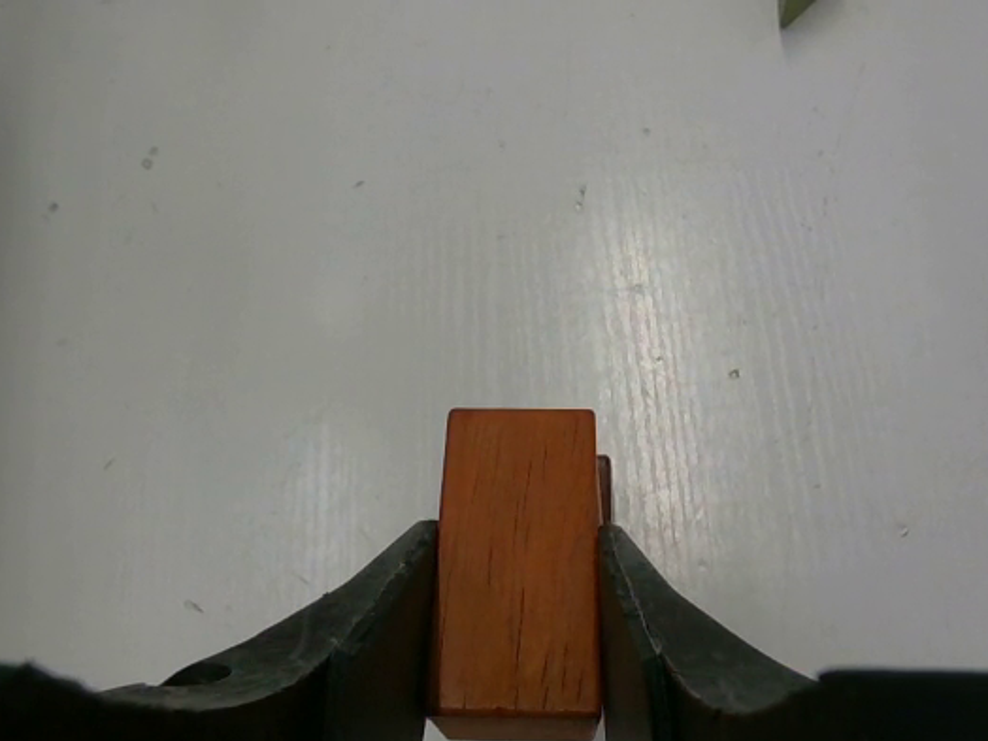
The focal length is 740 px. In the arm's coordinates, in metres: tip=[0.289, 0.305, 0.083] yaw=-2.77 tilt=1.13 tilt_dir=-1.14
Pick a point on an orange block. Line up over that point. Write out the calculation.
Orange block: at (517, 566)
Going straight down, the gripper lands at: (517, 542)
Gap right in the picture ≈ 0.003 m
Gap up in the picture ≈ -0.006 m
Picture right, in the arm's axes = (cos(yaw), sin(yaw)) = (cos(-2.77), sin(-2.77)) = (-0.932, -0.363)
Picture up, in the arm's axes = (-sin(yaw), cos(yaw)) = (0.363, -0.932)
Move = gap right * picture right + gap up * picture up = 0.003 * (-0.932, -0.363) + (-0.006) * (0.363, -0.932) = (-0.005, 0.005) m
Target = tip + move = (0.289, 0.305) + (-0.005, 0.005) = (0.284, 0.310) m
Distance to move = sqrt((-0.005)^2 + 0.005^2) = 0.007 m
Lined up to begin with (within 0.02 m)? 0.007 < 0.02, so yes
